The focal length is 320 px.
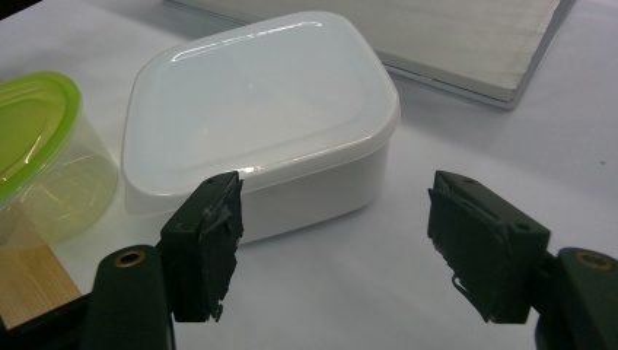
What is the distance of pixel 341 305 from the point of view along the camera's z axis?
0.152 meters

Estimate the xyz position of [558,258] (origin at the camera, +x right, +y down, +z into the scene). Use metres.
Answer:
(0.052, 0.017, 0.065)

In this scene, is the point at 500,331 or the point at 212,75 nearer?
the point at 500,331

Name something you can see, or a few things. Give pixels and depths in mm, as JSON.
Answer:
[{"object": "lime-green lid", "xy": [34, 143], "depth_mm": 157}, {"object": "white lidded square container", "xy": [260, 127], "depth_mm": 139}]

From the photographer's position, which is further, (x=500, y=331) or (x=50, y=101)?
(x=50, y=101)

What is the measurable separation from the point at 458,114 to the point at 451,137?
0.022 m

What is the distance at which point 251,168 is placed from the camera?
0.126m

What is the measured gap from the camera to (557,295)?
0.062m

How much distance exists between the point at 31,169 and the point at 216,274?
13.0 cm

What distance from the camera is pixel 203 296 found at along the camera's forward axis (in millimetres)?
70

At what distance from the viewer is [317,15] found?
18.7cm

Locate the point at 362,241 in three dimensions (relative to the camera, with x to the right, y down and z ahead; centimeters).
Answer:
(2.9, 3.6, 16.9)

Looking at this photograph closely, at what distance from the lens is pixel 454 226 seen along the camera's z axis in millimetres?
88

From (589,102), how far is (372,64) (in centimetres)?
15.7

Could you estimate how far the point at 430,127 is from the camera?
208 mm

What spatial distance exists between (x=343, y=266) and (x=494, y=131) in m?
0.128

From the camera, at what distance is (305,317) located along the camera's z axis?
0.151 meters
